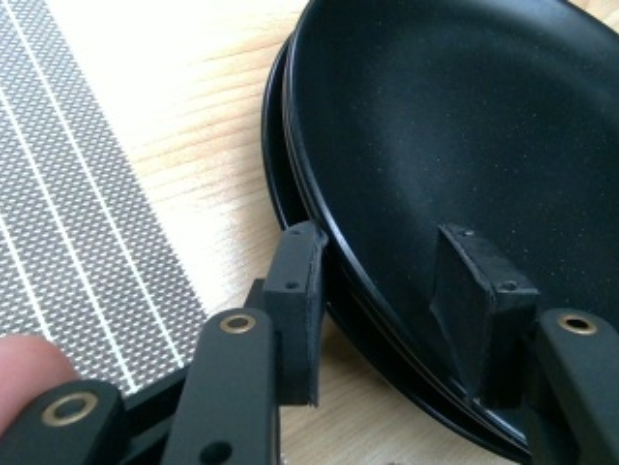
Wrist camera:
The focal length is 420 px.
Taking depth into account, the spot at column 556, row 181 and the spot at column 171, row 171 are 16.3 centimetres apart.
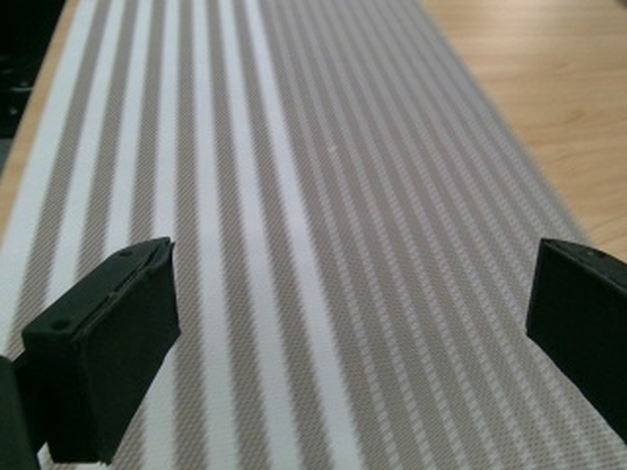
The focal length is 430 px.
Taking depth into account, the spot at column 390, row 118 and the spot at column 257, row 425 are 20.8 centimetres apart.
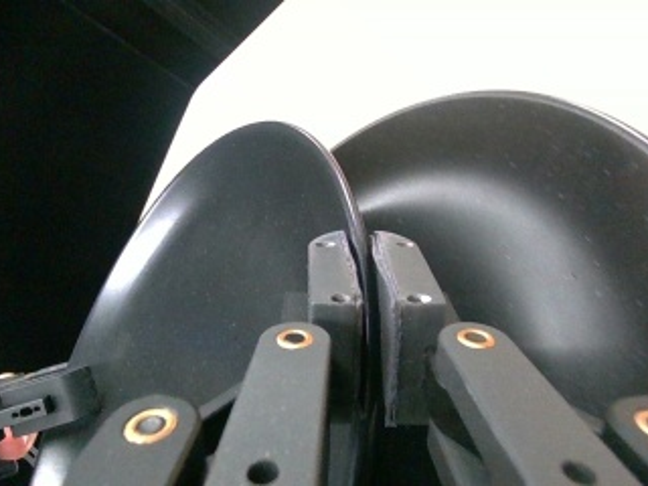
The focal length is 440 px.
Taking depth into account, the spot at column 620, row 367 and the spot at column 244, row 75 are 49.1 centimetres apart.
